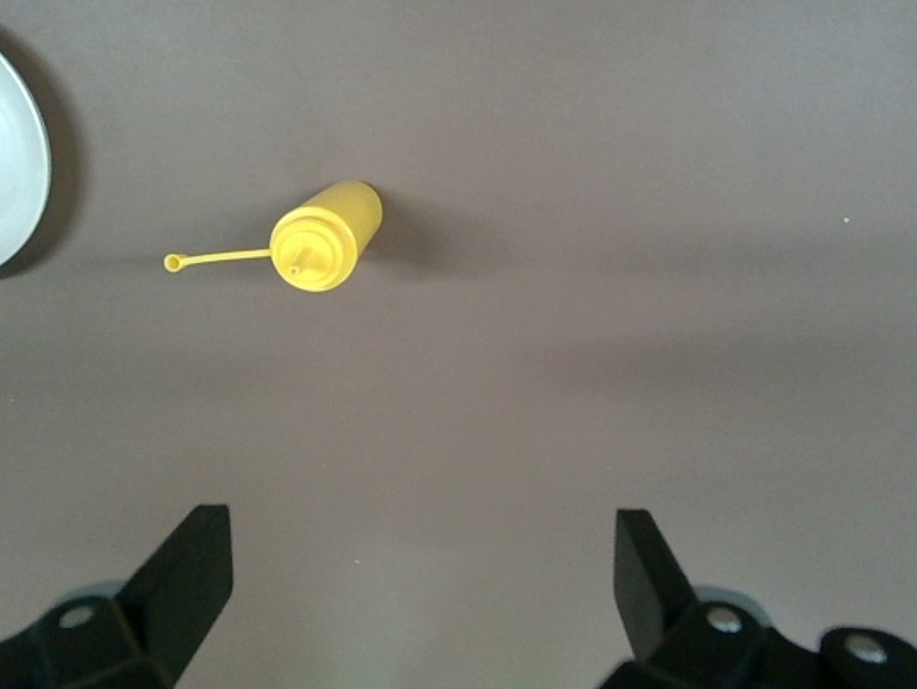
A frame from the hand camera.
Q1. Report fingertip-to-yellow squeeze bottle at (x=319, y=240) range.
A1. 213 mm

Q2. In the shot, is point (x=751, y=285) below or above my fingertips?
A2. above

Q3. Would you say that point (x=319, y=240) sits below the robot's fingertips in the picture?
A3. no

